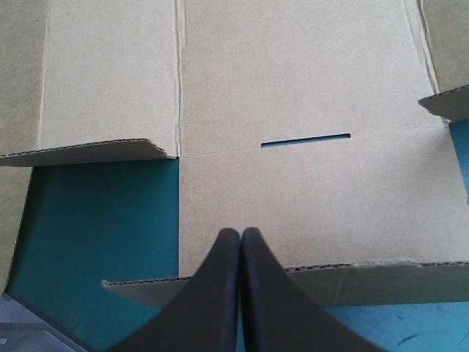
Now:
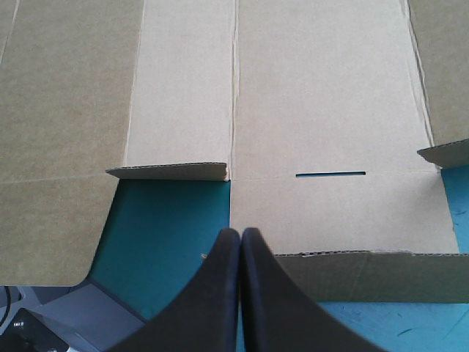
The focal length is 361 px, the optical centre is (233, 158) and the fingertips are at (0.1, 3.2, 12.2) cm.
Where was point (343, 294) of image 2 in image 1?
[325, 300]
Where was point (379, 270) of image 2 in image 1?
[368, 283]
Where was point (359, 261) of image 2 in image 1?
[336, 276]
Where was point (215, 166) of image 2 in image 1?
[144, 143]
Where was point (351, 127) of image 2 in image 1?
[330, 77]
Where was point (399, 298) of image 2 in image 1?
[400, 301]
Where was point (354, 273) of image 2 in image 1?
[332, 287]
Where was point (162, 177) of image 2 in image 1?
[86, 160]
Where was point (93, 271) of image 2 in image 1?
[13, 284]
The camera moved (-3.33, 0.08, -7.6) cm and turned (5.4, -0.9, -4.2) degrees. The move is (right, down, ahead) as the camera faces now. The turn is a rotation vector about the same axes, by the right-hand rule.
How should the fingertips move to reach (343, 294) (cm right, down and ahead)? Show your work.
Match in image 1: (325, 300)
Lens distortion: small
Corrected for the turn = (325, 300) rotated by (-5.4, 0.9, 4.2) degrees = (323, 349)
Shift in y = 349 - 294 = 55 px
Pixels from centre = 349 - 158 = 191 px
Depth = (focal length * move down - pixels from centre * move ahead) / shift = (361 * 0.08 - 191 * (-7.6)) / 55 = (28.88 - (-1451.6)) / 55 = 1480.48 / 55 = 26.9 cm
Right of the camera ≈ 8.1 cm
Down from the camera ≈ 10.0 cm
From the fingertips = (right, down, depth) - fingertips = (8.1, 10.0, 26.9) - (0.1, 3.2, 12.2) = (8.0, 6.8, 14.7) cm
Is that point where the fingertips would close? no
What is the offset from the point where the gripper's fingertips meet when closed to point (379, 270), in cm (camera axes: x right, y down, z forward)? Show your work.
Match in image 1: (368, 283)
Lens distortion: small
Corrected for the turn = (368, 283) rotated by (-5.4, 0.9, 4.2) degrees = (369, 334)
Shift in y = 334 - 270 = 64 px
Pixels from centre = 334 - 158 = 176 px
Depth = (focal length * move down - pixels from centre * move ahead) / shift = (361 * 0.08 - 176 * (-7.6)) / 64 = (28.88 - (-1337.6)) / 64 = 1366.48 / 64 = 21.4 cm
Right of the camera ≈ 8.5 cm
Down from the camera ≈ 6.6 cm
From the fingertips = (right, down, depth) - fingertips = (8.5, 6.6, 21.4) - (0.1, 3.2, 12.2) = (8.4, 3.4, 9.2) cm
Is that point where the fingertips would close? no
